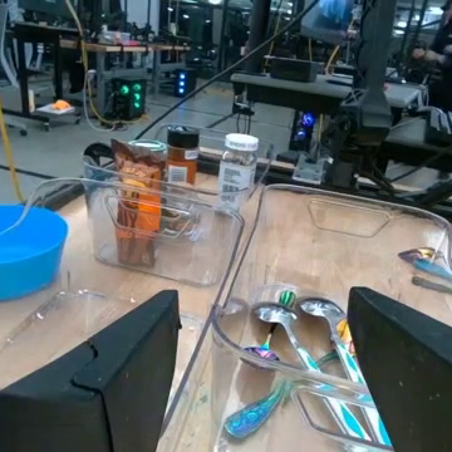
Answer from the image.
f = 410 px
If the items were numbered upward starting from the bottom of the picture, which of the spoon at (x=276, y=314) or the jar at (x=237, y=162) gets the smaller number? The spoon.
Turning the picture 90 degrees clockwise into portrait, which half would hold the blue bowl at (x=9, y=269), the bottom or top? Top.
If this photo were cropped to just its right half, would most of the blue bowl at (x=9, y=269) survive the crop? No.
